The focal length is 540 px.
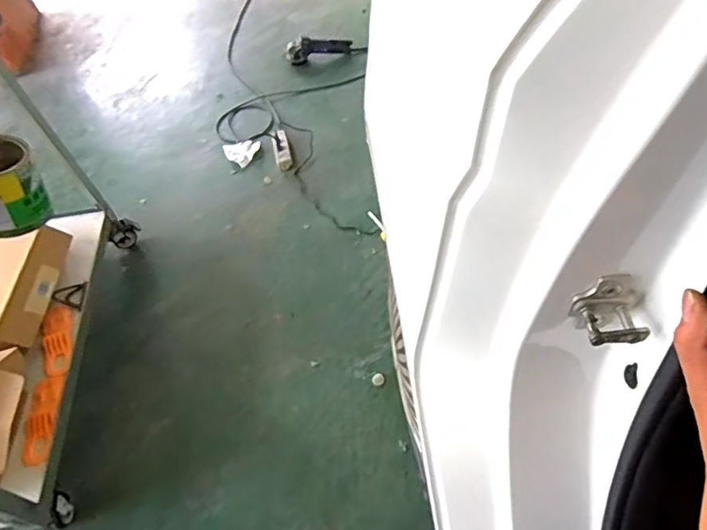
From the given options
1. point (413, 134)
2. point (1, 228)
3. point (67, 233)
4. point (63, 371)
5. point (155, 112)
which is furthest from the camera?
point (155, 112)

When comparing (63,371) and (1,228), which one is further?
(63,371)

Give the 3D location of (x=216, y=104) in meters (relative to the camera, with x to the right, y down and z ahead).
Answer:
(-0.541, -0.637, 2.177)

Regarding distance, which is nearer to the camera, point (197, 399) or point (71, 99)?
point (197, 399)

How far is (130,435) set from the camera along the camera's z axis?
141.6 centimetres

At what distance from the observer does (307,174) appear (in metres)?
1.906

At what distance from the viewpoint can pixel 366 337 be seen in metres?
1.516

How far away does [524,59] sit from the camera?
0.987 ft

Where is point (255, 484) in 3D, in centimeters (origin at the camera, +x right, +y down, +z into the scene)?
(-22.9, 52.0, 129.2)

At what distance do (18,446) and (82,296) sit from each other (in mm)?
433

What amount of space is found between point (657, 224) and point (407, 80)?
526 millimetres

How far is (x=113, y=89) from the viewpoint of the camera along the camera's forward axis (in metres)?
2.324

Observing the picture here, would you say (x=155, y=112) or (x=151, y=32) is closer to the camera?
(x=155, y=112)

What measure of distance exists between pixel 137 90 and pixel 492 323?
7.353ft

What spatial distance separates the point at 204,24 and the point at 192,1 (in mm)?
160

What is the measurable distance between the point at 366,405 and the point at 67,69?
82.70 inches

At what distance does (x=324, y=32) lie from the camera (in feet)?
7.443

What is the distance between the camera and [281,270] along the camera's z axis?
165.1 centimetres

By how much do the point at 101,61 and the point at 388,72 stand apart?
2.076 m

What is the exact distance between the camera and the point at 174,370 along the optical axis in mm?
1477

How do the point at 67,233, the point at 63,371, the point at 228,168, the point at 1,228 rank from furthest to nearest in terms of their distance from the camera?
the point at 228,168
the point at 67,233
the point at 63,371
the point at 1,228

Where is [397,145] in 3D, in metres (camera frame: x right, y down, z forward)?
(0.063, -0.169, 0.759)

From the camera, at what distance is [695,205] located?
12.65 inches
